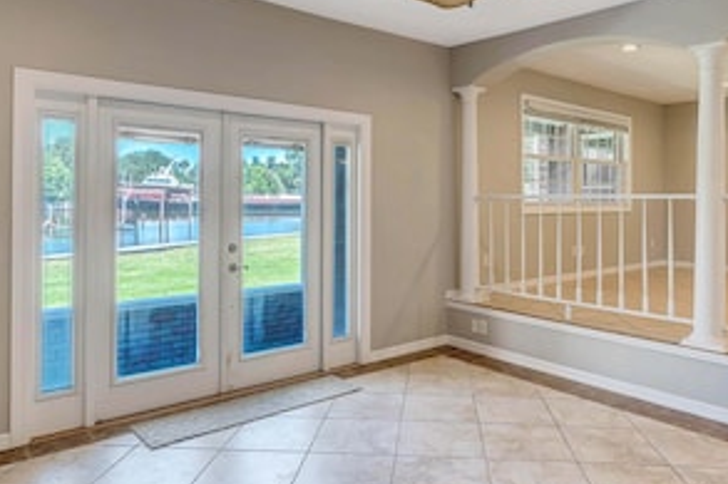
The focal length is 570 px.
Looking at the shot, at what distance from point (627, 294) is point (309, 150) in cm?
369

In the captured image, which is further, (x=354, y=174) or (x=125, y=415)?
(x=354, y=174)

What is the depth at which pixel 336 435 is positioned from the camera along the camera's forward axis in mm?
3350

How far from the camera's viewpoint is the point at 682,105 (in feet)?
26.3

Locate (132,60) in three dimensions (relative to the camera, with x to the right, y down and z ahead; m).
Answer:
(-1.37, -1.12, 3.51)

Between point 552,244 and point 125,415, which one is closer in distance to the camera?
point 125,415

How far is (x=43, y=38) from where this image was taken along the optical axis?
10.6ft

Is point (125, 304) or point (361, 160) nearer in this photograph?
point (125, 304)

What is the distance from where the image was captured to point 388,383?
4221 mm

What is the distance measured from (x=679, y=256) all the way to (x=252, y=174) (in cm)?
691

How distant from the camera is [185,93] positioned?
12.1 ft

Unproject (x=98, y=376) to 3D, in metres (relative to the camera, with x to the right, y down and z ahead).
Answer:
(-1.53, 0.76, 3.58)

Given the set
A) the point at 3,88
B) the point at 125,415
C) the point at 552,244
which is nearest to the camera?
the point at 3,88

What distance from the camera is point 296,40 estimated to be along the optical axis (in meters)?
4.15

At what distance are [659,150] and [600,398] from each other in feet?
19.4

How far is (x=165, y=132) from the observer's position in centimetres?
373

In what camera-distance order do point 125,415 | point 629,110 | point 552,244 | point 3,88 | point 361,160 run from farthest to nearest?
point 629,110
point 552,244
point 361,160
point 125,415
point 3,88

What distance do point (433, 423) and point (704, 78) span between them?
9.12 feet

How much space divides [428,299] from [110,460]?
2.77 metres

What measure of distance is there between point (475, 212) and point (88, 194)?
311 centimetres

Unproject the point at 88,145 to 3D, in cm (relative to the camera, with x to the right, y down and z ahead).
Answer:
(-157, -59, 343)

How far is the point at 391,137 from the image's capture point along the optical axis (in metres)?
4.74

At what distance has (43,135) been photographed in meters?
3.31
